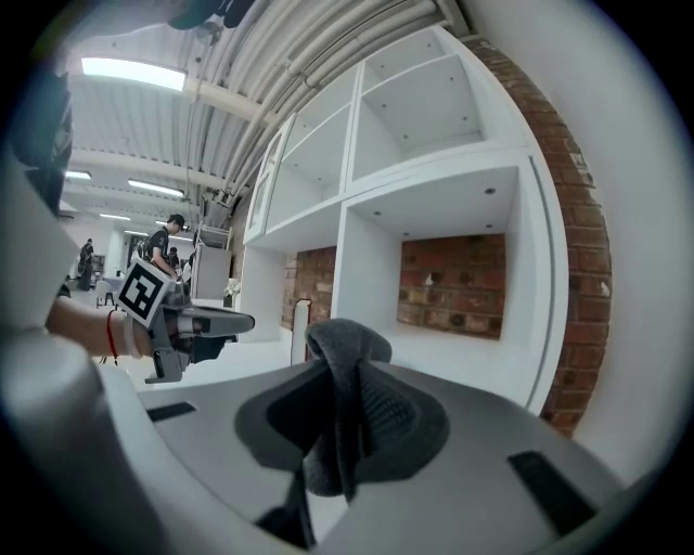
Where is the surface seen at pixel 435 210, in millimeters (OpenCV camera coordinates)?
(148, -112, 250)

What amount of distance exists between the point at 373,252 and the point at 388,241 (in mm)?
74

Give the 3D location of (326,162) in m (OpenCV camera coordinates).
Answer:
(-0.088, -0.457, 0.571)

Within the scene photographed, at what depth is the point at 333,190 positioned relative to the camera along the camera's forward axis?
27.70 inches

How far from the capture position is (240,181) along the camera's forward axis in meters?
2.02

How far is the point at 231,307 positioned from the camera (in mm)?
1594

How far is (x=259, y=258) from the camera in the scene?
79.9 centimetres

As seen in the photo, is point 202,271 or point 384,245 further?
point 202,271

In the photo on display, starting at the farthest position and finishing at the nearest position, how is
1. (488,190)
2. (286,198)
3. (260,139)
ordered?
(260,139) → (286,198) → (488,190)

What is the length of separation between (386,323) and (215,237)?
364.6 cm

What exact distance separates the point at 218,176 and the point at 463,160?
3.83 meters

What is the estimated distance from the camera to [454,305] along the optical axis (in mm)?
408

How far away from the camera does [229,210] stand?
2.97 m

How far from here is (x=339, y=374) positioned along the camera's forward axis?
3.87 inches

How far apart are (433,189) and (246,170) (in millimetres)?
2569

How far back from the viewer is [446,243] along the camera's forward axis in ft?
1.43

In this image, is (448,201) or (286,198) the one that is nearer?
(448,201)
